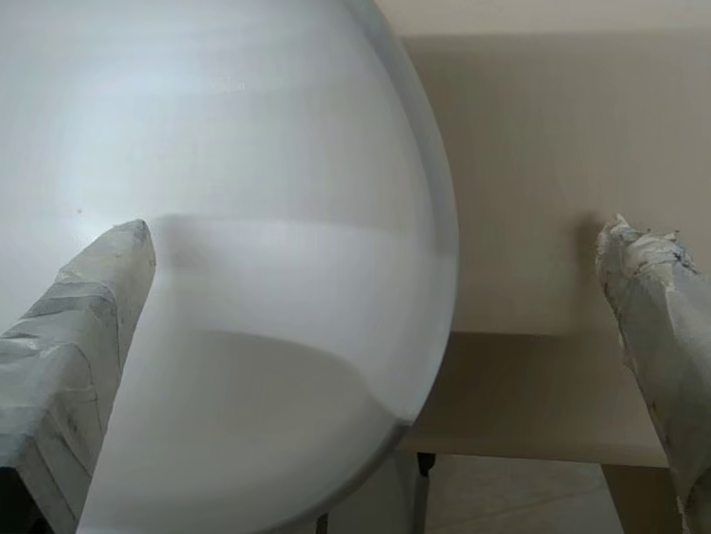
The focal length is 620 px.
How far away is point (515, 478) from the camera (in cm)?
132.8

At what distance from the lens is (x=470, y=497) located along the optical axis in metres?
1.38

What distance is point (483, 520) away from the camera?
140.8 centimetres

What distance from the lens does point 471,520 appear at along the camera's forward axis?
55.62 inches

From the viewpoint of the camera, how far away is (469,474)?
52.55 inches
